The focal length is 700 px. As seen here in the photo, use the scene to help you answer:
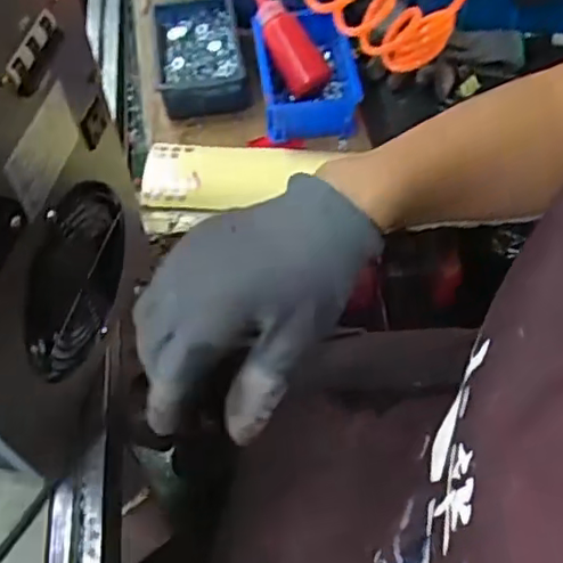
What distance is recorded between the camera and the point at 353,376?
0.543 meters

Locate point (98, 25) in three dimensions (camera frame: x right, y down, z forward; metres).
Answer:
(-0.225, -0.315, 0.852)

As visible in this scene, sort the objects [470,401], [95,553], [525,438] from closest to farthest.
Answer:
[525,438]
[470,401]
[95,553]

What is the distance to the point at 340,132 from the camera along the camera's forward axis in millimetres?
743

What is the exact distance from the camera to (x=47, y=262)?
469 mm

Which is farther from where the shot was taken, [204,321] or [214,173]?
[214,173]

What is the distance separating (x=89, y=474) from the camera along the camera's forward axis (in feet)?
1.886

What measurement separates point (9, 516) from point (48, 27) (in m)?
0.387

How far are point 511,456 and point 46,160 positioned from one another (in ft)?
1.087

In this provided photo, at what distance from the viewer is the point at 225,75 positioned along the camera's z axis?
76.1 centimetres

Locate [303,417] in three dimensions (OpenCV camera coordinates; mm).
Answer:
(17, 103, 536)

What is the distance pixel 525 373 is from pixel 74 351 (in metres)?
0.366

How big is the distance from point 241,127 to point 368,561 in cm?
51.3

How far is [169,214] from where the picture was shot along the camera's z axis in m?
0.694

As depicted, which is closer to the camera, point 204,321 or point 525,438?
point 525,438

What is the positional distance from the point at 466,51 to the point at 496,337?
1.890 feet

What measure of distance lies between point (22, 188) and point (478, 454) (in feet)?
0.958

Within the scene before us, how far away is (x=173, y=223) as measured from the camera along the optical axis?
0.690 m

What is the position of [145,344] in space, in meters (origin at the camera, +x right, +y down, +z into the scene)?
(-0.068, 0.031, 0.348)

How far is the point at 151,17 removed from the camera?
0.806 m

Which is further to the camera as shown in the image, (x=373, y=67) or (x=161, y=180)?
(x=373, y=67)

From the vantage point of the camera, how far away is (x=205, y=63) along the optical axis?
0.767 metres

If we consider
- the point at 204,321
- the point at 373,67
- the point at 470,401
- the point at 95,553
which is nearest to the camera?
the point at 470,401
